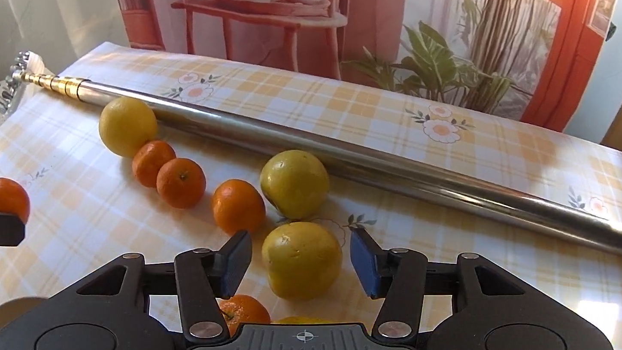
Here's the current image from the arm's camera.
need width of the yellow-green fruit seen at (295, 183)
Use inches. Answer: Looks like 1.8 in.
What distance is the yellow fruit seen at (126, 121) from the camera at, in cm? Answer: Depth: 24.7 cm.
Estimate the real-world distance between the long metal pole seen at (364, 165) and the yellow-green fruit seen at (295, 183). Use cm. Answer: That's roughly 5.9 cm.
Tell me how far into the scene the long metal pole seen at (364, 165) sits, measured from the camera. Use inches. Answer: The long metal pole seen at (364, 165) sits about 9.1 in away.
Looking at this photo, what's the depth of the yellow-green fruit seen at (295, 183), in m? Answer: It's 0.202 m away.
